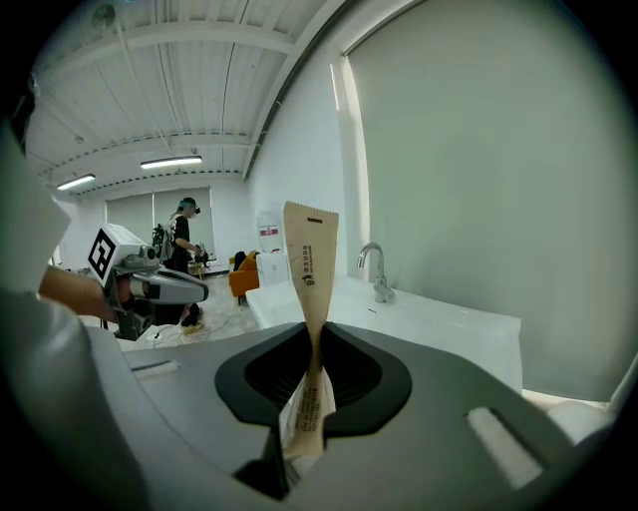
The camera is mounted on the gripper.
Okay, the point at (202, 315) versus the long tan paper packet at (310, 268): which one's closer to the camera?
long tan paper packet at (310, 268)
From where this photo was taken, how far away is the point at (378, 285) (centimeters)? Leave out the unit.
55.1
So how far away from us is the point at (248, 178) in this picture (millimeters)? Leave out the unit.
3385
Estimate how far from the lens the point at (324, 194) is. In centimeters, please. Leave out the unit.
90.5
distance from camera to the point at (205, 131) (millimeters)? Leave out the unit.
1667
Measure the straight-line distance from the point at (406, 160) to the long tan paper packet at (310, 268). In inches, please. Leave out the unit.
30.0
